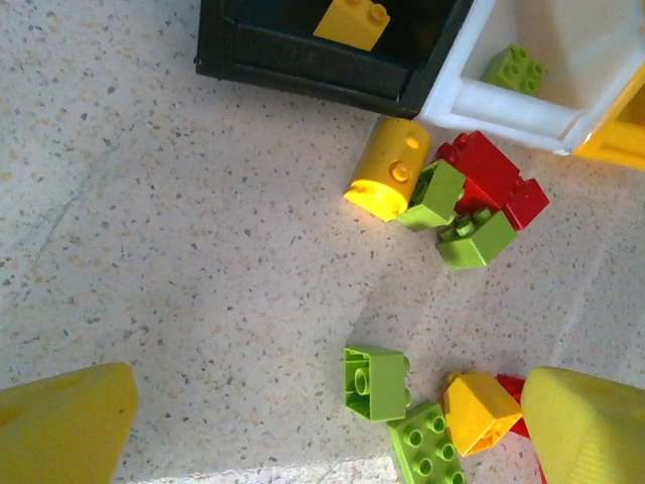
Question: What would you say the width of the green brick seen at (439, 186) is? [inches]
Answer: 0.9 inches

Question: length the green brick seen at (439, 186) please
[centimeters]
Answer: 4.0 centimeters

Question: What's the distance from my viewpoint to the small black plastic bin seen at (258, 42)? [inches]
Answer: 7.1 inches

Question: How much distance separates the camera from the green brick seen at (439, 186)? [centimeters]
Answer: 21.5 centimeters

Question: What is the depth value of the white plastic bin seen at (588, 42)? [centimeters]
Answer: 24.7 centimeters

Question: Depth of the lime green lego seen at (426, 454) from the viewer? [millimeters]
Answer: 212 millimeters

